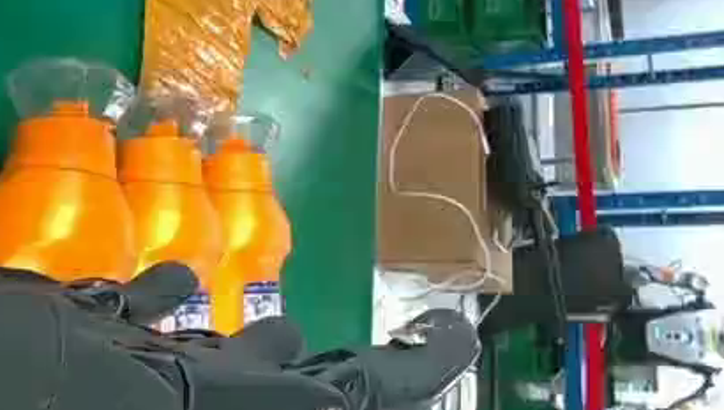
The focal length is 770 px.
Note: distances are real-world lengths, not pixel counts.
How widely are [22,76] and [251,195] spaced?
0.183 meters

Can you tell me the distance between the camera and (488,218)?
947mm

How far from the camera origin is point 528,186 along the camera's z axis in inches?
36.66

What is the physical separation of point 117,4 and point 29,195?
0.565ft

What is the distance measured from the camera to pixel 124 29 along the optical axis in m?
0.474

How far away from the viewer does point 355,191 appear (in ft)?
2.880

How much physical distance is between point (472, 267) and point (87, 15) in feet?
1.934

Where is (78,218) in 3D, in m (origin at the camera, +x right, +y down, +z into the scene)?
(-0.135, 0.006, 0.355)

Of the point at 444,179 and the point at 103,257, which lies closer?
the point at 103,257

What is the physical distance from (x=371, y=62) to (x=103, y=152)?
583 mm

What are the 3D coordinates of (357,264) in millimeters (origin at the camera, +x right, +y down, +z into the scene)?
(-7, 65, 875)

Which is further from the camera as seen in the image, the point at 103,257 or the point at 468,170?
the point at 468,170

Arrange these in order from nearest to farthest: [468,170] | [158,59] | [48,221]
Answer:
[48,221] → [158,59] → [468,170]

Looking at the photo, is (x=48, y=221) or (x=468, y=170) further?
(x=468, y=170)

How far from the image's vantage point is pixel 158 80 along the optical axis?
19.48 inches

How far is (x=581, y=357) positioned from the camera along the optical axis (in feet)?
9.246

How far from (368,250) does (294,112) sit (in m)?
0.245

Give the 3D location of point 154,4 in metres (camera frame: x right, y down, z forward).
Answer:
(-0.139, -0.134, 0.493)

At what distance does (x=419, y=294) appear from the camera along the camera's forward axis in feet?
3.368

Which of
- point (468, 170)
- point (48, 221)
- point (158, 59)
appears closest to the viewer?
point (48, 221)

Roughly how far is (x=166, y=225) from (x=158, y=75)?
0.120 m

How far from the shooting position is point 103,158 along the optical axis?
0.376 metres

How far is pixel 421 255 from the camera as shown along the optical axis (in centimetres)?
92.4
